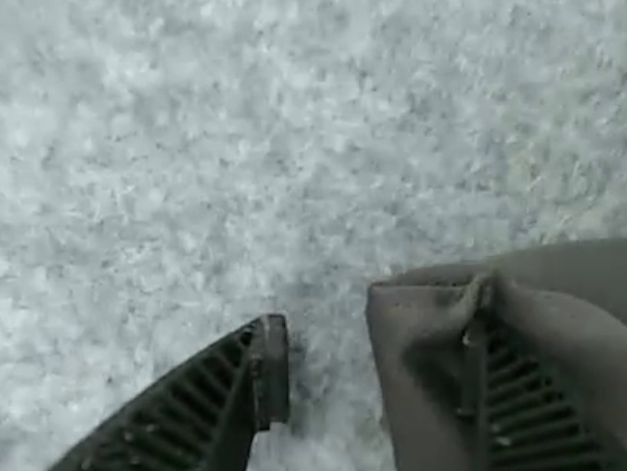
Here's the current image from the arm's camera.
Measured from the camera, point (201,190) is 0.13 m away.
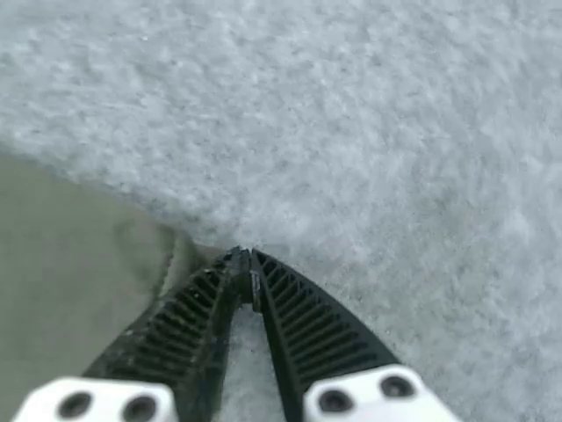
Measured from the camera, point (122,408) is 0.07 m away.
